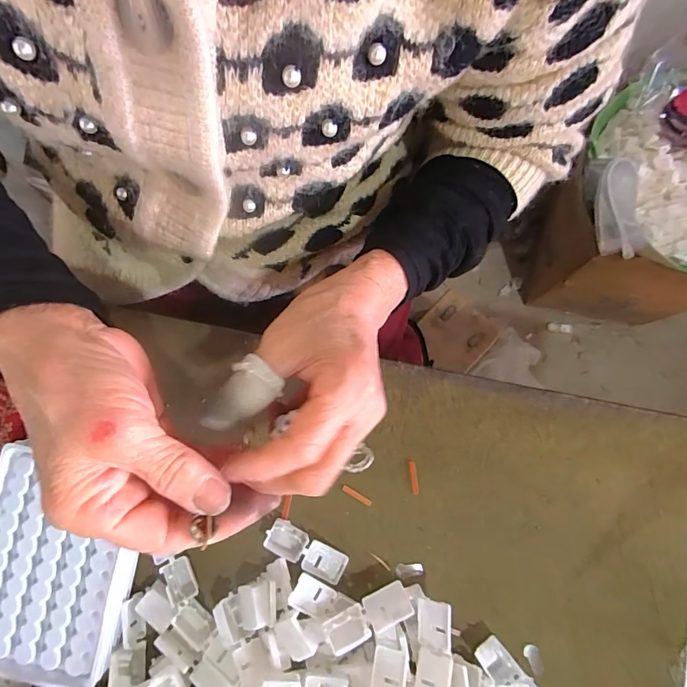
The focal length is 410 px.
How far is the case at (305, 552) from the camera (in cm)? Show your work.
Endpoints: (267, 531), (342, 574)
Actual size ≈ 5.8 cm
Size in pixels = sqrt((342 - 267)^2 + (574 - 531)^2) = 86 px
Distance = focal length * actual size / size in pixels = 410 * 5.8 / 86 = 27.7 cm
